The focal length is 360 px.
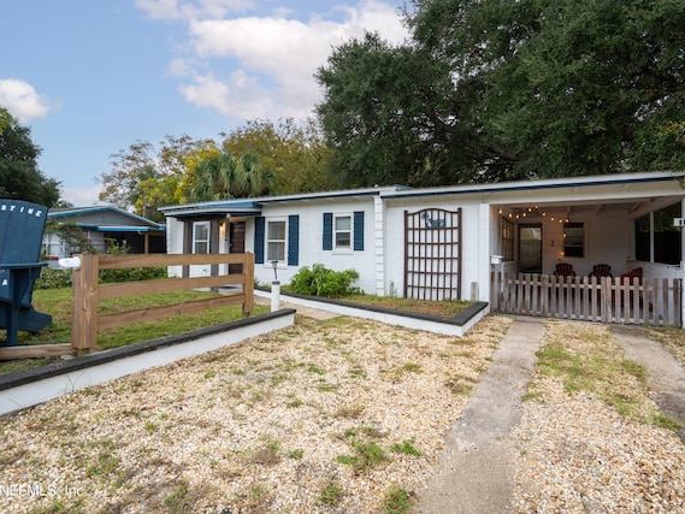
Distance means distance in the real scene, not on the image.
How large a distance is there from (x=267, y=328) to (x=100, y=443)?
3290mm

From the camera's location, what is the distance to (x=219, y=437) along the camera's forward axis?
2.62m

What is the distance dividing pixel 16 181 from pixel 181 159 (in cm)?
1040

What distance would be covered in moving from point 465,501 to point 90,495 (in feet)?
6.82

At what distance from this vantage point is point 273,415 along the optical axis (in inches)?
118

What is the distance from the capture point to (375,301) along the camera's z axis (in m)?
8.37

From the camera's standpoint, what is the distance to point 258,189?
18.5 meters

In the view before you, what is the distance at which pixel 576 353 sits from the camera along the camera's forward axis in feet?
16.6

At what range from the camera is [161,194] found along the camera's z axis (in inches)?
1054

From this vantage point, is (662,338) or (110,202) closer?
(662,338)

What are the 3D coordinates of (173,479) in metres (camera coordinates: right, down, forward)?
(-1.00, 1.33, 2.14)

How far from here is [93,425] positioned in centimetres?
272

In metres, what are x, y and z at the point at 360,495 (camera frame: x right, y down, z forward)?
(0.10, 1.35, 2.06)

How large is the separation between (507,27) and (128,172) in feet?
103

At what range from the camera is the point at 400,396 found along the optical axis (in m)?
3.47

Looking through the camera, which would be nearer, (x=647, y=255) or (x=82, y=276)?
(x=82, y=276)

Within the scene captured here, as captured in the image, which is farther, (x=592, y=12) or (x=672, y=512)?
(x=592, y=12)

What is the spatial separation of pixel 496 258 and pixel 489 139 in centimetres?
731

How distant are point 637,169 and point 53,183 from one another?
3135 cm

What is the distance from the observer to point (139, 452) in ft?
7.89

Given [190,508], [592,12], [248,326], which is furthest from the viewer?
[592,12]

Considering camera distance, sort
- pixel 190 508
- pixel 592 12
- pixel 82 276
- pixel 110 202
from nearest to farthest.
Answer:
pixel 190 508
pixel 82 276
pixel 592 12
pixel 110 202

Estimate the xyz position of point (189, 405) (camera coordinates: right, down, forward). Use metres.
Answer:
(-1.34, 1.29, 3.14)
